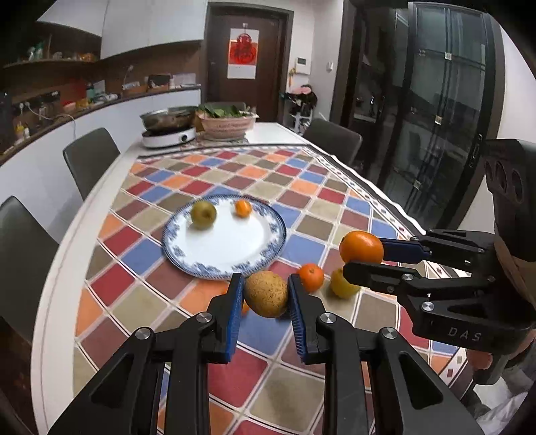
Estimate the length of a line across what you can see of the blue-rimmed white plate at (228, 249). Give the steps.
Real span ≈ 21.7 cm
Edges: (161, 240), (286, 234)
Apparent span = √((286 - 161)² + (240 - 234)²) = 125 px
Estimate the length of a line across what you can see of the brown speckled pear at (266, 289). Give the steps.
Real span ≈ 2.8 cm
Edges: (266, 270), (266, 318)
Apparent span = 318 - 270 = 48 px
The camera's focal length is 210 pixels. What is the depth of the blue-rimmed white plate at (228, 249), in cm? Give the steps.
Distance = focal length × real span / apparent span = 210 × 21.7 / 125 = 36.5 cm
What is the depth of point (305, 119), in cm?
205.1
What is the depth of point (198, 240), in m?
0.342
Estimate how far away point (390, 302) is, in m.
0.269
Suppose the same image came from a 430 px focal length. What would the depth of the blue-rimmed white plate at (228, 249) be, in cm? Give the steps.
Distance = focal length × real span / apparent span = 430 × 21.7 / 125 = 74.6 cm
